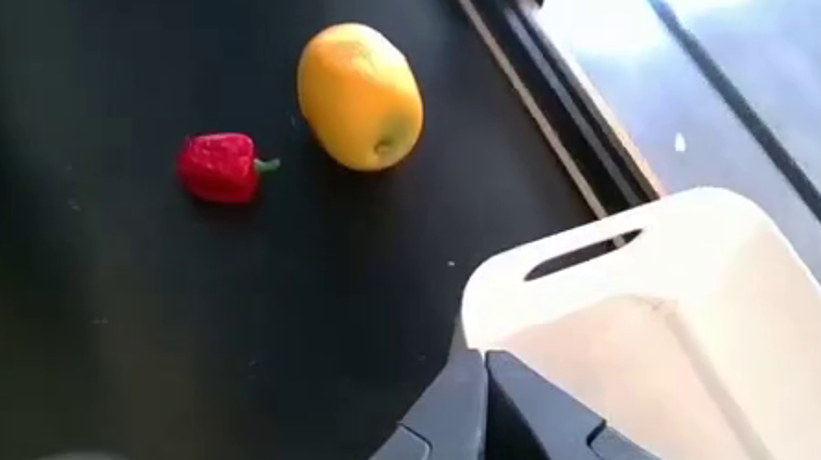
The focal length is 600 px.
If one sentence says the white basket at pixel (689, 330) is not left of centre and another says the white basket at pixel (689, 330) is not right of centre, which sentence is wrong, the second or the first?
The second.
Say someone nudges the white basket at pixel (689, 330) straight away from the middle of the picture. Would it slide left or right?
Right.
